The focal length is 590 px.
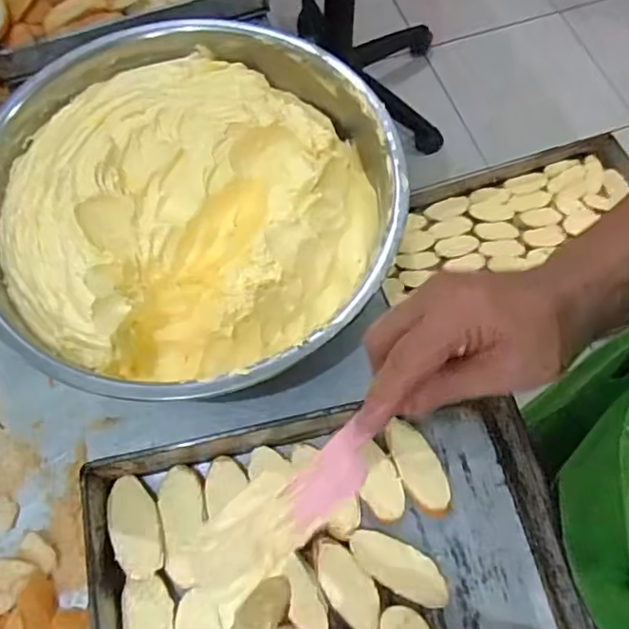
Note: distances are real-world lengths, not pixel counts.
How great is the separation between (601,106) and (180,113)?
1666mm

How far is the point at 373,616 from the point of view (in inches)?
18.80

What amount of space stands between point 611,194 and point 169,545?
113.2 cm

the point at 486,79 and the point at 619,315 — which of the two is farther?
the point at 486,79

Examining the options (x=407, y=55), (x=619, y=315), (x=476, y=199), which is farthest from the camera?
(x=407, y=55)

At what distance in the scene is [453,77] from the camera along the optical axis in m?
1.65

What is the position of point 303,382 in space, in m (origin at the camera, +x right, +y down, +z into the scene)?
(-0.011, 0.067, 0.572)

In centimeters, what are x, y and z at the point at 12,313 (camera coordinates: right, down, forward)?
(-25.5, -0.1, 48.8)

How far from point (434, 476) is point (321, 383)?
13.4 cm

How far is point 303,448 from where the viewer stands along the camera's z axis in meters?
0.53

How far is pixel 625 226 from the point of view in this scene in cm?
31.6

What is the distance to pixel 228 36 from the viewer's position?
576 millimetres

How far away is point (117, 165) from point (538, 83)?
1.59 metres

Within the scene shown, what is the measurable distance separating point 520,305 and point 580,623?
0.31m

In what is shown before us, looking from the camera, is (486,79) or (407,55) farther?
(486,79)

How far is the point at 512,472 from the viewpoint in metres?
0.52

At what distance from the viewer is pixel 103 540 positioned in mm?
471

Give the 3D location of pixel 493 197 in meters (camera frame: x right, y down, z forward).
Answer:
(0.367, -0.239, 1.221)

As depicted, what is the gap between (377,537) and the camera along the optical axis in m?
0.50

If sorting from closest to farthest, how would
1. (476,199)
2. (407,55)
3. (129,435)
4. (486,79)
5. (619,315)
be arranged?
(619,315) < (129,435) < (476,199) < (407,55) < (486,79)

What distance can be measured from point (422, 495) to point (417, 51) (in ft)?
4.44

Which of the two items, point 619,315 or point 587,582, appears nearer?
point 619,315

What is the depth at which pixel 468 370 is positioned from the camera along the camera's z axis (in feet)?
0.94
